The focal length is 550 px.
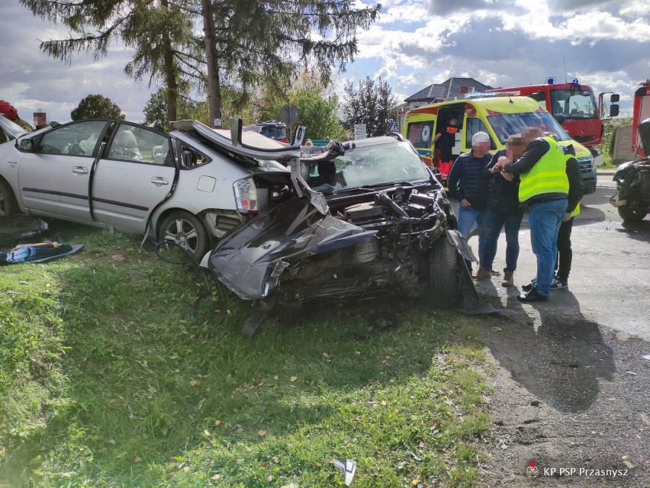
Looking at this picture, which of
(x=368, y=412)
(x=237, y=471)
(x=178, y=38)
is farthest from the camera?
(x=178, y=38)

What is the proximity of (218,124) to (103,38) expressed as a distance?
3929 mm

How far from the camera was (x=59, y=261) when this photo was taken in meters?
5.62

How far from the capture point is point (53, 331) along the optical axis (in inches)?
163

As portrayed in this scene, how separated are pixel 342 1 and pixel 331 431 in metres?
12.2

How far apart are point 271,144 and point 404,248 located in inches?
78.0

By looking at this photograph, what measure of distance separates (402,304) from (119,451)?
324 centimetres

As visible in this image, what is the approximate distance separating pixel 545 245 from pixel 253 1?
8.92 m

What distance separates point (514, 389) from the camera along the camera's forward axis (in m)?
4.04

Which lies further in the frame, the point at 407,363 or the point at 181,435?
the point at 407,363

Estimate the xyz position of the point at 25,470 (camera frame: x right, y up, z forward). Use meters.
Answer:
(-1.63, -1.23, 2.99)

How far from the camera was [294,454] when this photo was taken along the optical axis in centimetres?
323

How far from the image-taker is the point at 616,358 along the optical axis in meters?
4.49

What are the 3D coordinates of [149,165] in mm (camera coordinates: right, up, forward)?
(-1955, 873, 6141)

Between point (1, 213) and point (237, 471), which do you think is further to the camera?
point (1, 213)

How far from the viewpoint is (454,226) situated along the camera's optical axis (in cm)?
572

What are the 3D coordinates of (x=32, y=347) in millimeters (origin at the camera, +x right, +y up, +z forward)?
(-2034, -719, 3822)

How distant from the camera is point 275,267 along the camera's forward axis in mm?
4473

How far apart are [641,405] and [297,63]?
11.8 metres

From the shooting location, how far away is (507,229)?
6.63m

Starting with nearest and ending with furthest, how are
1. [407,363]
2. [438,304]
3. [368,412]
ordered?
[368,412]
[407,363]
[438,304]

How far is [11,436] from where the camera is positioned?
315 cm

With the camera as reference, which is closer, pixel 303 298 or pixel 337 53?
pixel 303 298
